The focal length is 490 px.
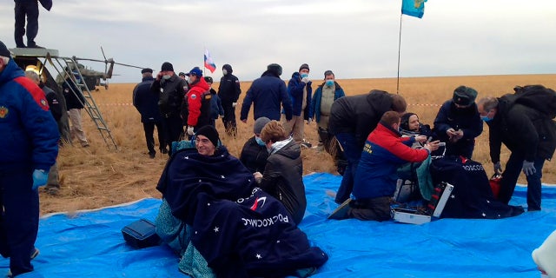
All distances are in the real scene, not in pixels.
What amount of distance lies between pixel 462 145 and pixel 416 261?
2.31 metres

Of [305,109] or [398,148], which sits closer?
[398,148]

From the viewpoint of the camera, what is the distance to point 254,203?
4105 mm

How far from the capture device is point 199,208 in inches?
153

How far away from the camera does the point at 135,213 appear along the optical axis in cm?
579

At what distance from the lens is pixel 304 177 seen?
761 centimetres

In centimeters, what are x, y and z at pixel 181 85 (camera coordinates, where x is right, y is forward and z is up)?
(-170, 859, 94)

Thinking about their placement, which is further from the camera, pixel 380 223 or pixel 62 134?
pixel 62 134

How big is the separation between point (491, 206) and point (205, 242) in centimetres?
323

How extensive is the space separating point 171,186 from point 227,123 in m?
7.84

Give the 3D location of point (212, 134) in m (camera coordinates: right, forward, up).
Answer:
(-0.57, 4.27, 0.04)

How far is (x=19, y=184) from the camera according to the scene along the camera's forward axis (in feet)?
12.2

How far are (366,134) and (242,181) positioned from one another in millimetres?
2072

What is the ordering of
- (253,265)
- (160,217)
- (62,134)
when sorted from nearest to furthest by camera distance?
(253,265)
(160,217)
(62,134)

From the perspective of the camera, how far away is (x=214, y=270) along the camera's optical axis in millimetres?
3730

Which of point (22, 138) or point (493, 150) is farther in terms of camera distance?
point (493, 150)

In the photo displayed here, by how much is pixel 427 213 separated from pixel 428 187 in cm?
30

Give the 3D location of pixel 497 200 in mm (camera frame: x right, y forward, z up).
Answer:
(2463, 5508, -688)

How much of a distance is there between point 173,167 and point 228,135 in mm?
7210

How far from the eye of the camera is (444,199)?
5.17m

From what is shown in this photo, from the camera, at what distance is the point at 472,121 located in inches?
225

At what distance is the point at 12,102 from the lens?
3617mm

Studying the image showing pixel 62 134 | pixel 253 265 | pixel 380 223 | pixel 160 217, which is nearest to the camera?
pixel 253 265
